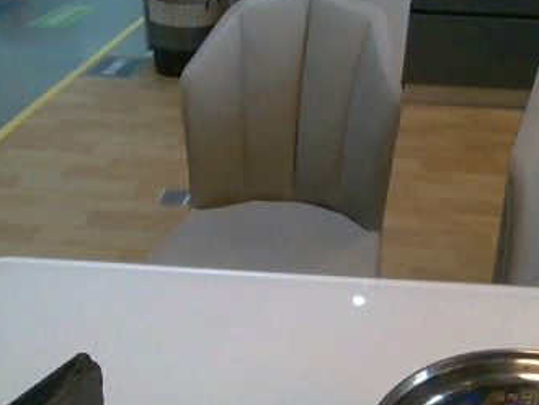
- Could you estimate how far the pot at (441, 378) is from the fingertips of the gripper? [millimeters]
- 332 mm
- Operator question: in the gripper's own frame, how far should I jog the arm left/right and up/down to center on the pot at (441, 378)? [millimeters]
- right 78 mm; down 213 mm
